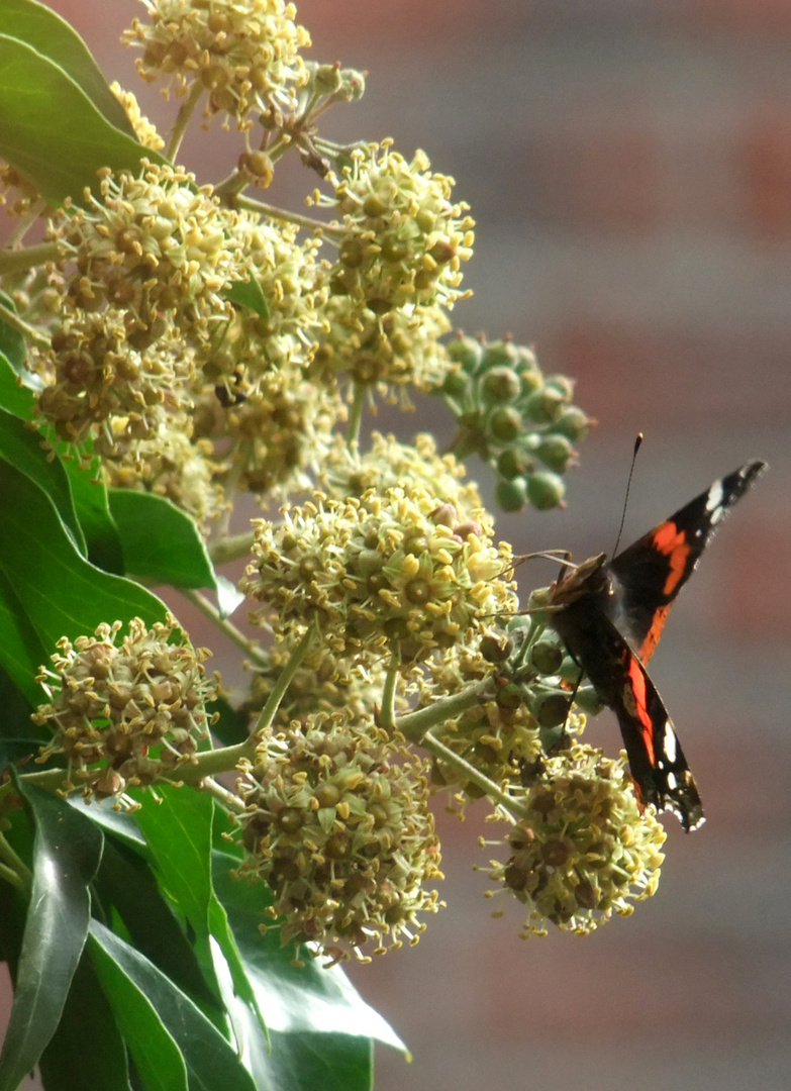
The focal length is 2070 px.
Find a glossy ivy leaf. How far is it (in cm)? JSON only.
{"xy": [191, 872], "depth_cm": 24.5}
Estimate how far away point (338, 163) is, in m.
0.27
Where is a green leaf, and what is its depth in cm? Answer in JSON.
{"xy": [290, 981], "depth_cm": 26.9}
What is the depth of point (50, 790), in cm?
24.1
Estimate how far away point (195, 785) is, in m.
0.24
